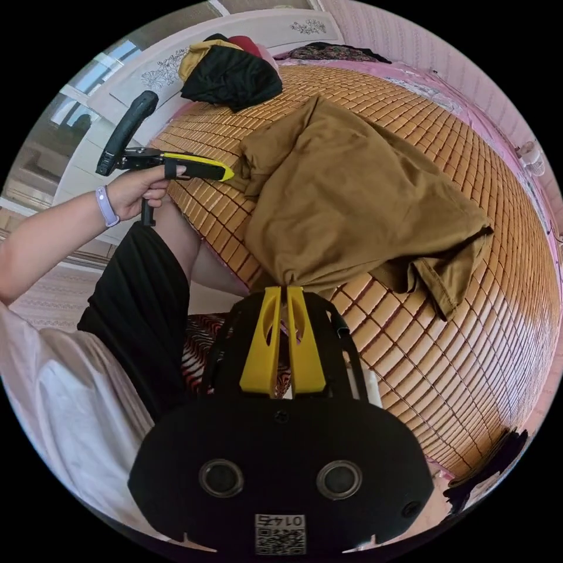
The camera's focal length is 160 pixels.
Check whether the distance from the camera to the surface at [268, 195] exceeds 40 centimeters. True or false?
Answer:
false
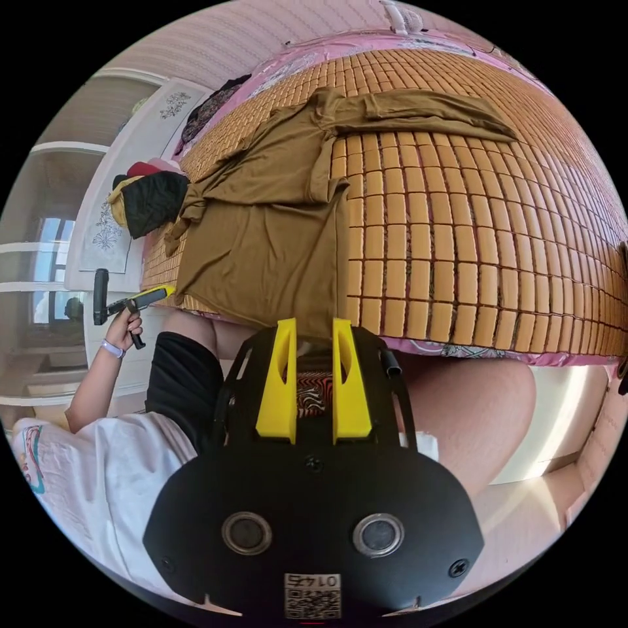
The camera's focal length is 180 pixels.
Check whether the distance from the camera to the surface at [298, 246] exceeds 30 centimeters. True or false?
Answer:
false
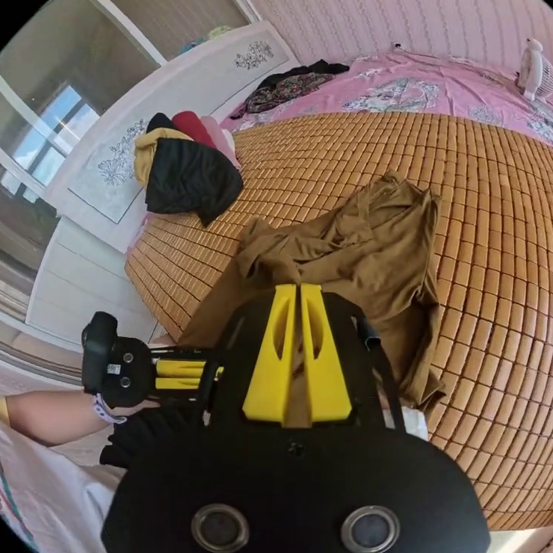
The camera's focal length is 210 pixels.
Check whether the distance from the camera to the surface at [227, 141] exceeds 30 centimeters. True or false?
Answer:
true
